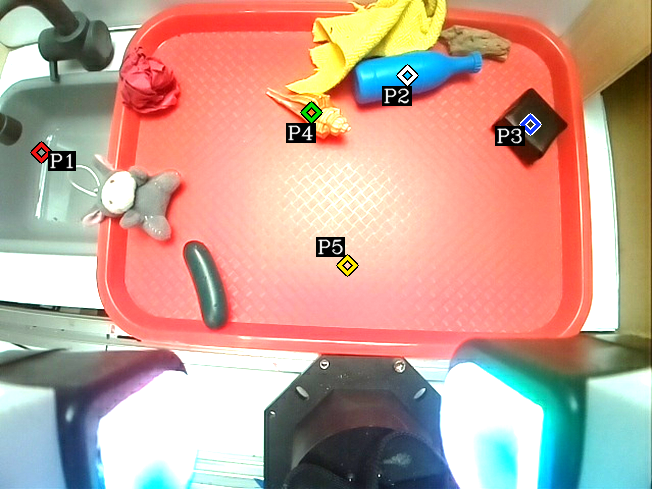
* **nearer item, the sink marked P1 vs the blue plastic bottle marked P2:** The blue plastic bottle
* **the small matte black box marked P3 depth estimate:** 27 centimeters
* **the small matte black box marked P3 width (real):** 5 centimeters
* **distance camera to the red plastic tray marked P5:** 29 centimeters
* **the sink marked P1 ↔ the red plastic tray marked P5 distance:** 33 centimeters
